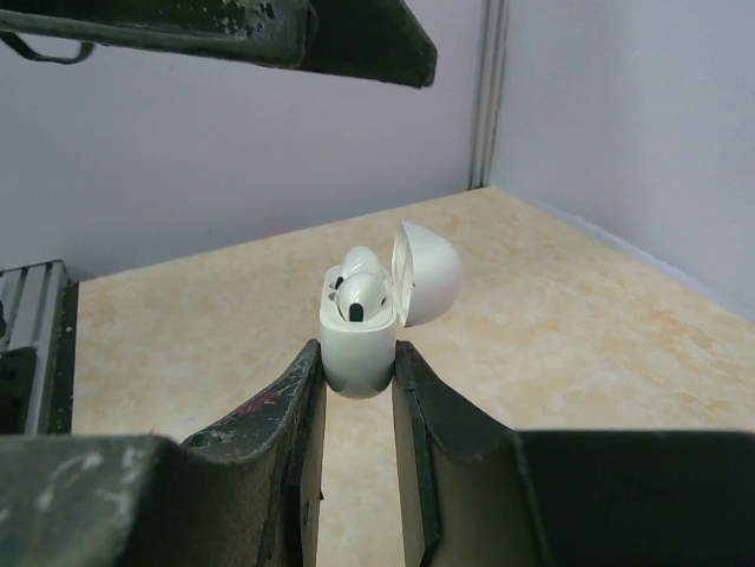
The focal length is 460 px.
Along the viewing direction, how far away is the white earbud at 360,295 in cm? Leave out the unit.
11.6
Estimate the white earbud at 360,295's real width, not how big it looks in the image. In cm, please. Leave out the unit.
1.3
